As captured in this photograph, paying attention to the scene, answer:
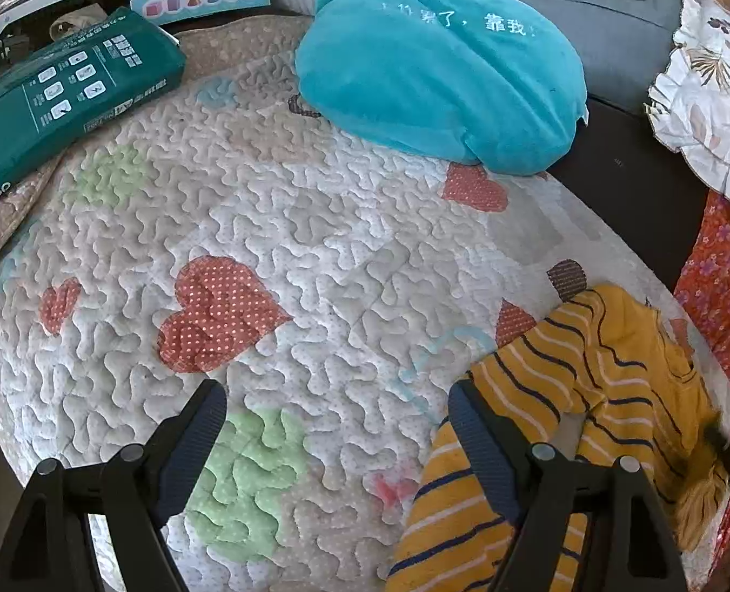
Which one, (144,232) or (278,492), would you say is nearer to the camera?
(278,492)

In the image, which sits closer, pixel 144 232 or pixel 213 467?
pixel 213 467

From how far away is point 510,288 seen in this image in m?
0.303

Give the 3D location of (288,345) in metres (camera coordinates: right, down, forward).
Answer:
(-0.051, 0.033, 0.216)

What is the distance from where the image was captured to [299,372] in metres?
0.209

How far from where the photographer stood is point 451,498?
165 mm

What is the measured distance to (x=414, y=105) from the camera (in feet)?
0.944

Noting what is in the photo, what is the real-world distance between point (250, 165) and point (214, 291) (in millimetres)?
136

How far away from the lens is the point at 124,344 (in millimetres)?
175

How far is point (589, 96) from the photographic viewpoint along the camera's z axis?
355 mm

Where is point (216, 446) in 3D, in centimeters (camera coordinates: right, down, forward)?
(-8.5, 8.9, 16.7)

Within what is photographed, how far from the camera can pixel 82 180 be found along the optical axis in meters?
0.213

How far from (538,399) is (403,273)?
0.150 meters

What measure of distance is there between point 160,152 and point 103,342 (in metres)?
0.191

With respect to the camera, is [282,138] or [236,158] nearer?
[236,158]

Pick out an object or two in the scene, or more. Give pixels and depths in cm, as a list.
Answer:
- teal cushion [442,71]: 27.1 cm
- quilted mat [286,210]: 27.0 cm

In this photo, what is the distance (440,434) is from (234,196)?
0.810 feet

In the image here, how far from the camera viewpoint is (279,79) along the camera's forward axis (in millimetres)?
367
